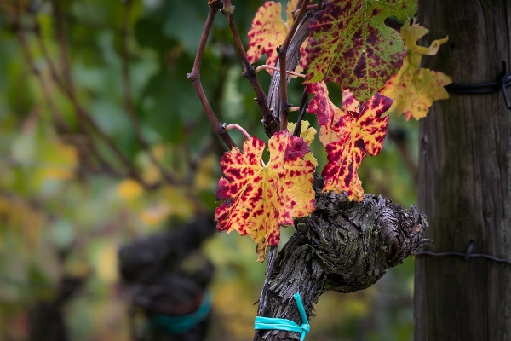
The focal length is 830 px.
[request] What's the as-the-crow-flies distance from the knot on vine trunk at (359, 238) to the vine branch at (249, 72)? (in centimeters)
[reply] About 19.1 cm.
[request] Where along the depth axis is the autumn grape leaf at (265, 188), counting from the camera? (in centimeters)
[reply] About 74.3 cm.
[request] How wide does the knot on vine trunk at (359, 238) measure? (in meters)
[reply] About 0.090 m.
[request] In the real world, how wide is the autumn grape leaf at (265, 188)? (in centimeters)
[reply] About 9.9 cm.
